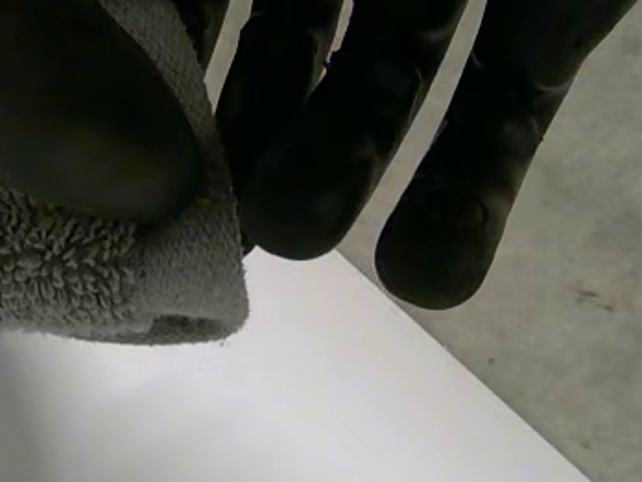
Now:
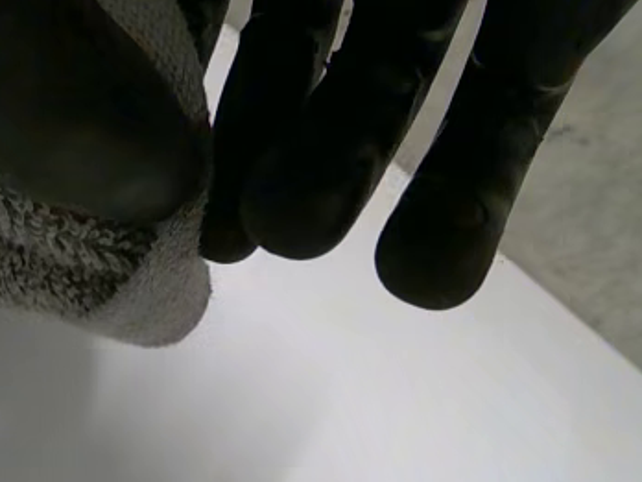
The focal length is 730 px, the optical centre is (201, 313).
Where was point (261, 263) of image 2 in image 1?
[244, 412]
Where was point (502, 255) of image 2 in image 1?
[524, 421]
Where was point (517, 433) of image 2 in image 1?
out of view
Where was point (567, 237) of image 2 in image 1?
[594, 407]
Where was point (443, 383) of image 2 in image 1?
out of view
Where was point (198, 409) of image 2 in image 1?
out of view
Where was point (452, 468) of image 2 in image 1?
out of view
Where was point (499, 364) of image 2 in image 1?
out of view
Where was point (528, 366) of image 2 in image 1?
out of view
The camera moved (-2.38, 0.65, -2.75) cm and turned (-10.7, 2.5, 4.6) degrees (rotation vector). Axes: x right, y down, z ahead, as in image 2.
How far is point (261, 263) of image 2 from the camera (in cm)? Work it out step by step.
Same point in image 1: (244, 412)
Lens distortion: small
With the camera's turn undone = (244, 412) rotated by (10.7, -2.5, -4.6) degrees = (214, 273)
Parallax in x = 214 - 261 = -47 px
Pixels from centre = 214 - 201 = 13 px
Depth = (focal length * move right - pixels from centre * move ahead) / parallax = (730 * (-2.38) - 13 * (-2.75)) / (-47) = (-1737.4 - (-35.75)) / (-47) = -1701.65 / (-47) = 36.2 cm
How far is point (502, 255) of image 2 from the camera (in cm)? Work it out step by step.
Same point in image 1: (524, 421)
Lens distortion: small
With the camera's turn undone = (524, 421) rotated by (10.7, -2.5, -4.6) degrees = (487, 259)
Parallax in x = 487 - 502 = -15 px
Pixels from centre = 487 - 201 = 286 px
Depth = (focal length * move right - pixels from centre * move ahead) / parallax = (730 * (-2.38) - 286 * (-2.75)) / (-15) = (-1737.4 - (-786.5)) / (-15) = -950.9 / (-15) = 63.4 cm
